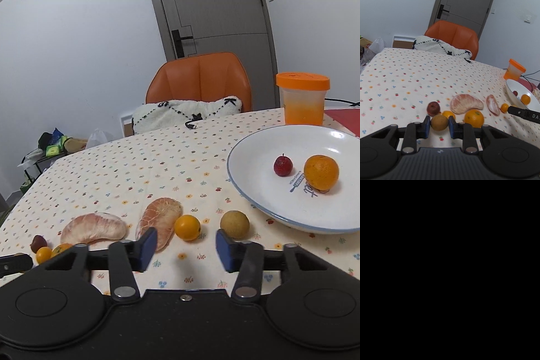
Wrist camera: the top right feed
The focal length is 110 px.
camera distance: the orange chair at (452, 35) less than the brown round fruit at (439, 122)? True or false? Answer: False.
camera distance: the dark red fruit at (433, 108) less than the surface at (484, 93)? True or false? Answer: True.
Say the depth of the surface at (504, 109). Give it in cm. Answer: 26.1 cm.
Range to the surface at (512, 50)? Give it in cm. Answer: 106.5 cm.
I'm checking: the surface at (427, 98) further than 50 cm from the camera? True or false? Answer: False.
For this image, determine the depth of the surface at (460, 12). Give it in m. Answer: 1.304 m.
